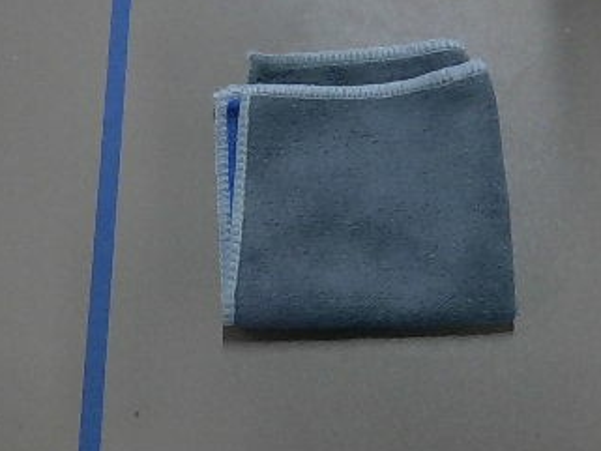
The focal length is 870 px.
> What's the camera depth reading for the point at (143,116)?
427 millimeters.
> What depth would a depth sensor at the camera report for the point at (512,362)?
368 millimeters.
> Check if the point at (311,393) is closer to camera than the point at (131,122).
Yes.
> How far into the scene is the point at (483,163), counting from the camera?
386 millimeters.
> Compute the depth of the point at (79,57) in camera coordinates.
443 millimeters.
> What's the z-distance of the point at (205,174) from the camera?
413 millimeters.
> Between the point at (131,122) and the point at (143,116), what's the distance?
6 millimeters.
